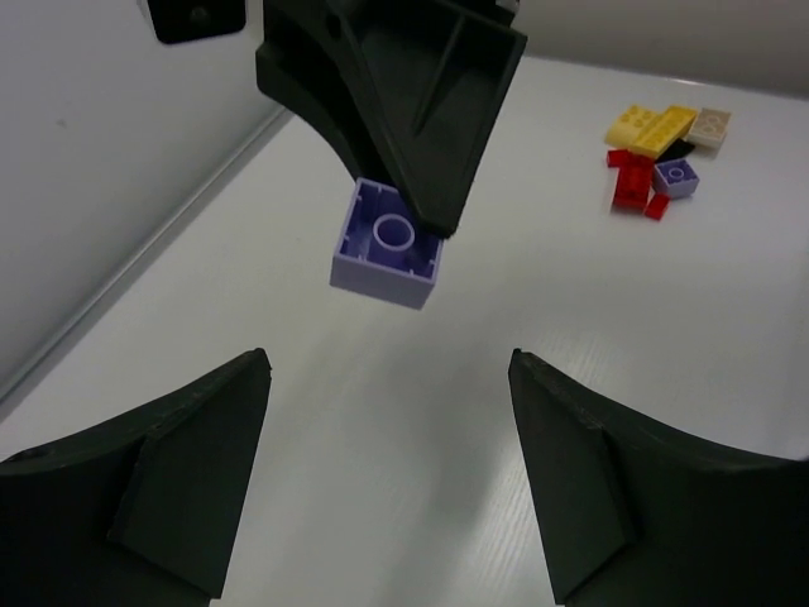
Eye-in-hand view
Which statement about distance from the camera is true: the red lego seen at column 655, row 209 is nearer or the pale purple lego seen at column 386, row 259 is nearer? Answer: the pale purple lego is nearer
If the arm was aimed at the red lego seen at column 655, row 209 but stopped at the pale purple lego seen at column 386, row 259, on which side of its target did it miss, right or left? Answer: left
If a depth image from this camera shows near things brighter, would the pale purple lego seen at column 386, row 259 appear brighter than the red lego seen at column 655, row 209? Answer: yes
Measuring horizontal pixel position from the image's left edge, is the pale purple lego seen at column 386, row 259 nearer to that edge than the red lego seen at column 655, row 209? Answer: yes
